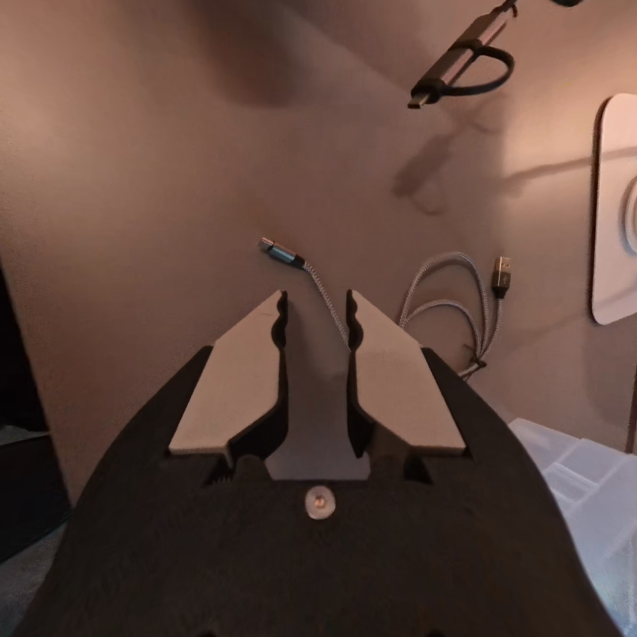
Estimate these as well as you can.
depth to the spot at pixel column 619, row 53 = 252 millimeters.
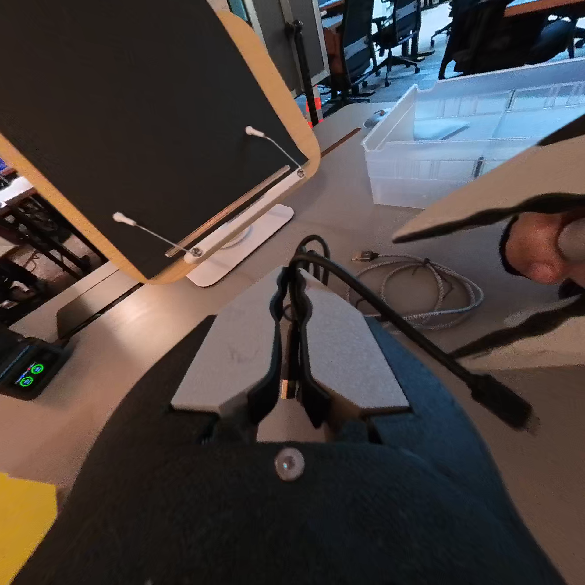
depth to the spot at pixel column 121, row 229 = 280 millimeters.
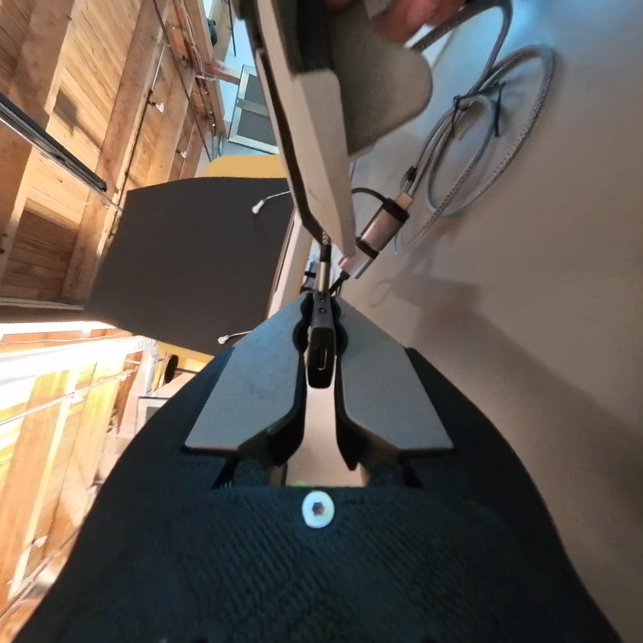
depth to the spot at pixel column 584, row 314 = 91 millimeters.
